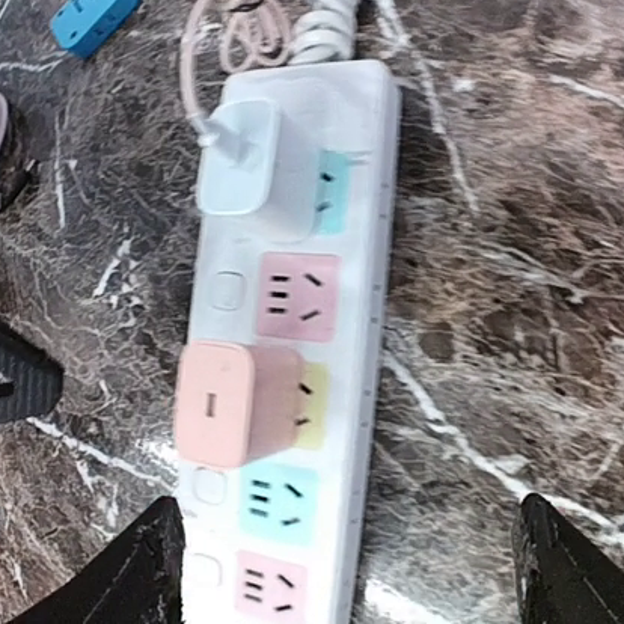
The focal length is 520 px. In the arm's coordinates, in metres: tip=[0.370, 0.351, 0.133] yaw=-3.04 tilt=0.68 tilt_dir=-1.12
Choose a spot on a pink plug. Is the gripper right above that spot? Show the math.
Pink plug: pixel (237, 406)
Where the gripper would land: (425, 438)
Error right in the picture ~ -0.049 m
Error up in the picture ~ 0.018 m
Picture right, in the arm's axes = (cos(yaw), sin(yaw)) = (cos(-3.04), sin(-3.04)) = (-0.995, -0.101)
Picture up, in the arm's axes = (-sin(yaw), cos(yaw)) = (0.101, -0.995)
Move = error right * picture right + error up * picture up = -0.049 * (-0.995, -0.101) + 0.018 * (0.101, -0.995) = (0.051, -0.013) m
Goal = tip + move = (0.370, 0.351) + (0.051, -0.013) = (0.421, 0.338) m
Distance to move = sqrt(0.051**2 + (-0.013)**2) = 0.053 m
Lined up (within 0.02 m)? 0.053 >= 0.02, so no
